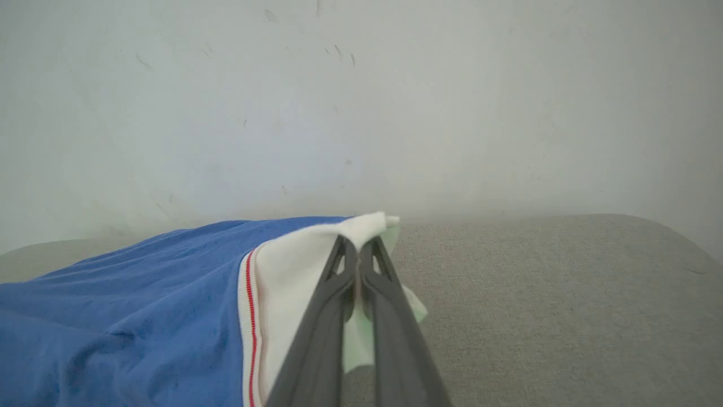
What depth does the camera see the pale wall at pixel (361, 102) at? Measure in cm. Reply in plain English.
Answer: The pale wall at pixel (361, 102) appears at a camera distance of 40.2 centimetres.
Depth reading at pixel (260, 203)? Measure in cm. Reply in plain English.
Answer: In this image, the depth of pixel (260, 203) is roughly 53.0 centimetres.
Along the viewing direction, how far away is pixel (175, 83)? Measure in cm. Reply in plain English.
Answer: The z-distance from the camera to pixel (175, 83) is 40.1 centimetres.
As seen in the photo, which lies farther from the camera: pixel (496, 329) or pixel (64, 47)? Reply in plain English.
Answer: Between pixel (64, 47) and pixel (496, 329), the one that lies farther from the camera is pixel (64, 47).
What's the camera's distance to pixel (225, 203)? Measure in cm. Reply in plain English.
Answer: The distance between the lens and pixel (225, 203) is 53.6 centimetres.
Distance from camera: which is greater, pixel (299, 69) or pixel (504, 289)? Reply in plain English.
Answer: When pixel (299, 69) and pixel (504, 289) are compared by camera distance, the farther is pixel (299, 69).
